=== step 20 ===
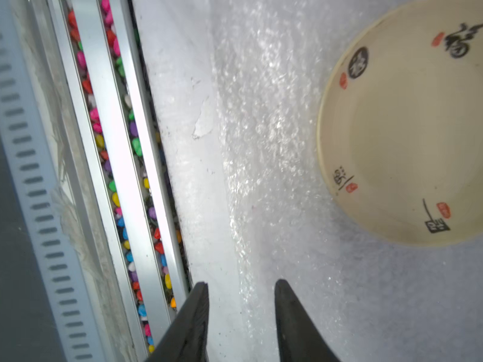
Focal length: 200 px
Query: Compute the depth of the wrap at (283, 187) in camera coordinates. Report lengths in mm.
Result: Approximately 172 mm.
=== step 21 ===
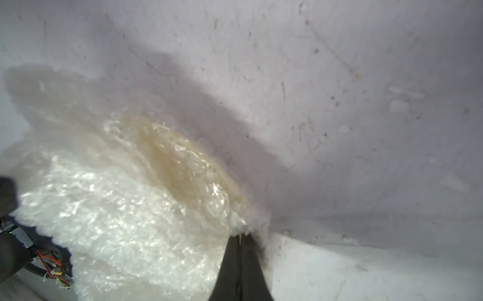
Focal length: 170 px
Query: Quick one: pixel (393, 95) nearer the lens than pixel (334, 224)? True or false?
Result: True.
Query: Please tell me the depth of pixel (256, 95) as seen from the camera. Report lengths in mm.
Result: Approximately 79 mm.
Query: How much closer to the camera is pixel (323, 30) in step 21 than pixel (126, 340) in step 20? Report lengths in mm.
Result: 140 mm.
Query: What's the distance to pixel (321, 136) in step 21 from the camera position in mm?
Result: Approximately 76 mm.
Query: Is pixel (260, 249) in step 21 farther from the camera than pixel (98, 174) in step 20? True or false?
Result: False.
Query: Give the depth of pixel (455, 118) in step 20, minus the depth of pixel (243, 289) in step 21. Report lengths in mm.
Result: 95 mm.
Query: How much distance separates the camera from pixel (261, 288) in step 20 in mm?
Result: Approximately 183 mm.
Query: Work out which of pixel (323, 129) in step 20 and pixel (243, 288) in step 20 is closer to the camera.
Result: Pixel (323, 129) in step 20.
